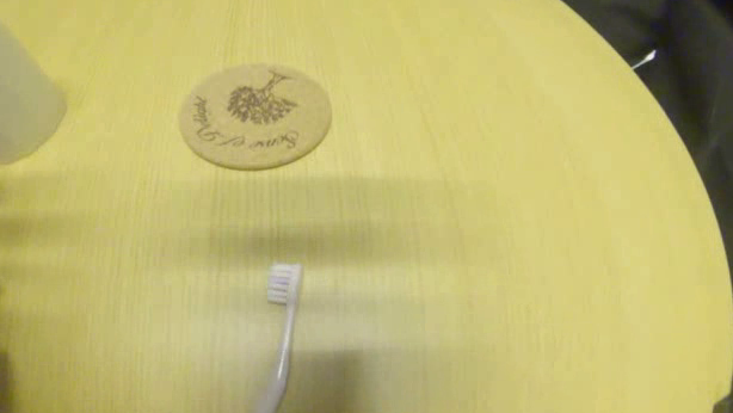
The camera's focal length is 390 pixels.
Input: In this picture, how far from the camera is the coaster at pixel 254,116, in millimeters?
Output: roughly 216 mm
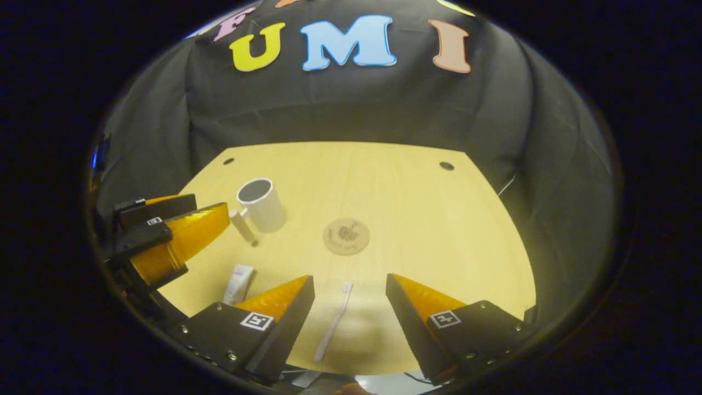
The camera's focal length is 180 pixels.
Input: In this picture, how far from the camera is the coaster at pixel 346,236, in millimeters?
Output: roughly 335 mm
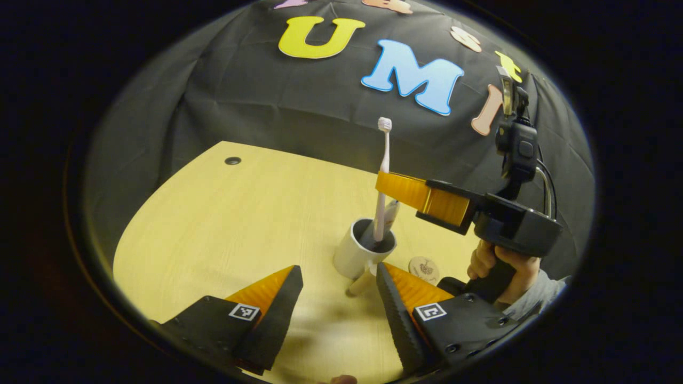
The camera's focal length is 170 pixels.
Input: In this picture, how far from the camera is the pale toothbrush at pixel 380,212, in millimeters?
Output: roughly 217 mm
